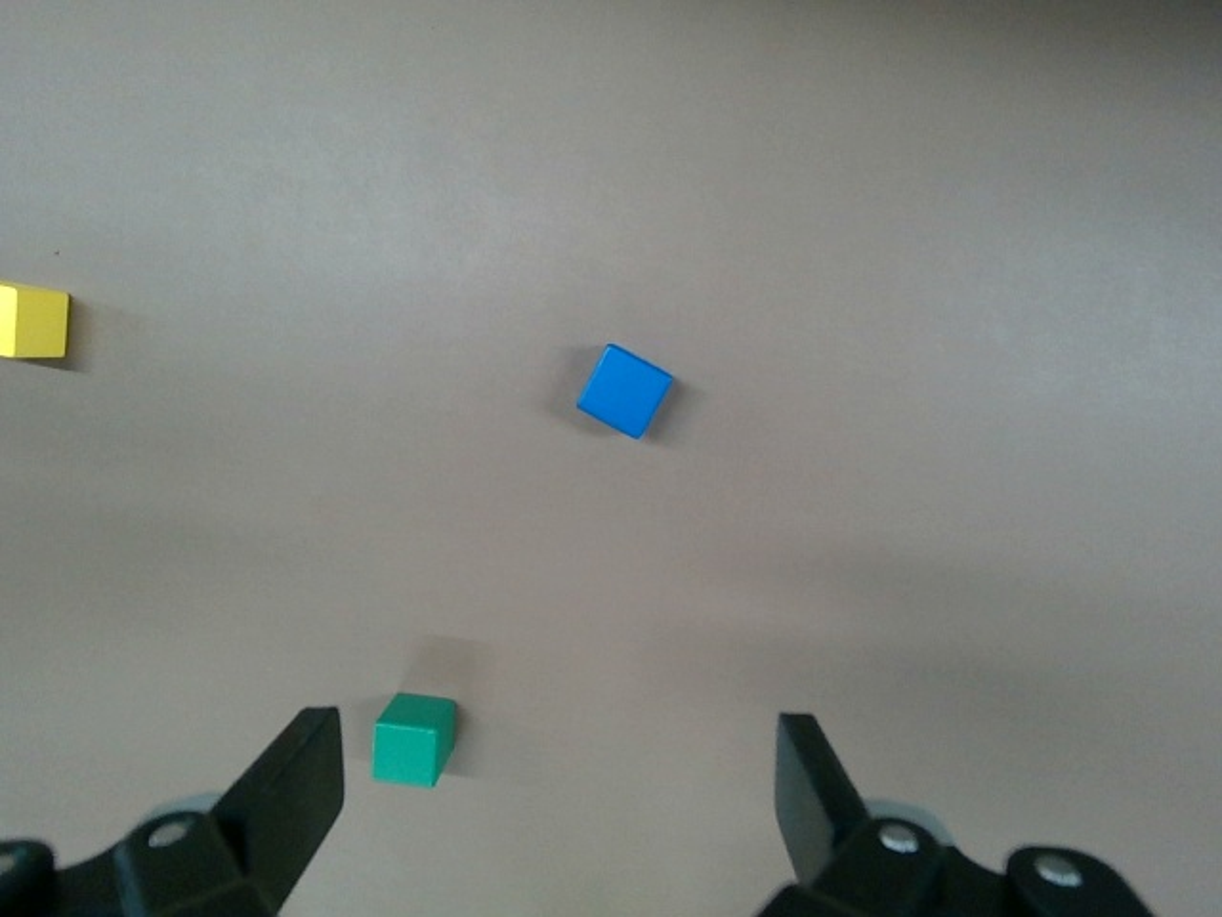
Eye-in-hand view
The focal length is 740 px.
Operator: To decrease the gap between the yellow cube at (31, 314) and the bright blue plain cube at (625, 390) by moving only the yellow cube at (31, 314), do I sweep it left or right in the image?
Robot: right
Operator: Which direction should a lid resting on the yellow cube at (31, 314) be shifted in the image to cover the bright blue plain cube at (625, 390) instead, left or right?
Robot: right
